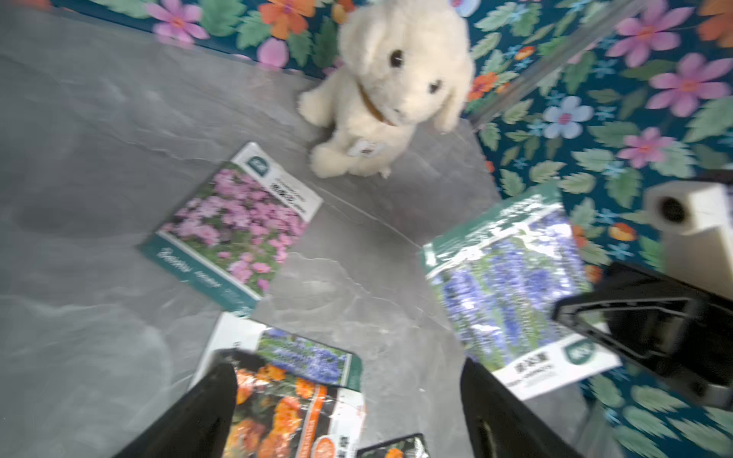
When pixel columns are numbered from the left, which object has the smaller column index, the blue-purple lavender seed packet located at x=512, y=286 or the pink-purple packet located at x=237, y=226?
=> the pink-purple packet
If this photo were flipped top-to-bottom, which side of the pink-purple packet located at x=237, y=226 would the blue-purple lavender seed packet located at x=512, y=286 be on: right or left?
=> right
